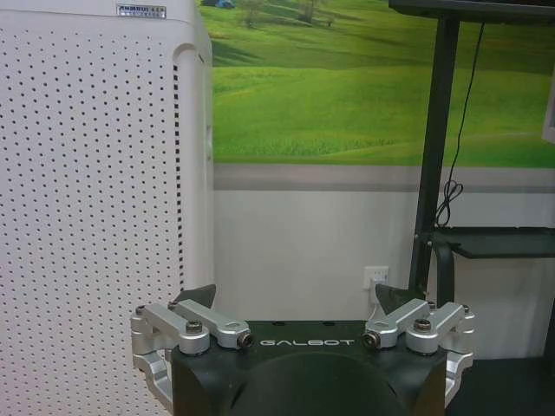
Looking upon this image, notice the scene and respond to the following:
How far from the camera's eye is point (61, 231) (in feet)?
1.767

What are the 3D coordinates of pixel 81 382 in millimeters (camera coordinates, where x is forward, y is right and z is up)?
(597, -351, -301)

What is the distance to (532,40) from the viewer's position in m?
1.027

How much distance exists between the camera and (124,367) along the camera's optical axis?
0.597 metres

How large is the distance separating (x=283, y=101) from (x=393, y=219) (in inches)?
20.39

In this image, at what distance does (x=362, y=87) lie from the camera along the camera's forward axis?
1.027 m

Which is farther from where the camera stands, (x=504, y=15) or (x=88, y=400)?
(x=504, y=15)

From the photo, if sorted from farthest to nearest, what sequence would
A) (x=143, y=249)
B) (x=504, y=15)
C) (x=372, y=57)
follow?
(x=372, y=57)
(x=504, y=15)
(x=143, y=249)

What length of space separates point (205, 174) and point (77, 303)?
314 mm

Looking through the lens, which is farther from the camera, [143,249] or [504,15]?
[504,15]

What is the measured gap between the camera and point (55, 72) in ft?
1.611

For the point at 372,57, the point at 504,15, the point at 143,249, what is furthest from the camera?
the point at 372,57

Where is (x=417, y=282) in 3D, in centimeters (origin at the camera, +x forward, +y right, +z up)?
(102.0, 41.4, -20.9)

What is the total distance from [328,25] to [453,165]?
0.576m

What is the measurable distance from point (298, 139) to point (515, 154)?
71.0 cm

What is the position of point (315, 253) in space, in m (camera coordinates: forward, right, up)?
(1.130, 0.118, -0.136)

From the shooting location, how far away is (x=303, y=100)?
40.34 inches

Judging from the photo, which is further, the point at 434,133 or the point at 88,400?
the point at 434,133

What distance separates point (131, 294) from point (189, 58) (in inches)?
15.45

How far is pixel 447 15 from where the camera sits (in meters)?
0.796

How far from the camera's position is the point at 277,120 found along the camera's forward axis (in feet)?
3.388

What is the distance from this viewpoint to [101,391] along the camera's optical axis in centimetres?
60.4

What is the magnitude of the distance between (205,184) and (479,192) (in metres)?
0.931
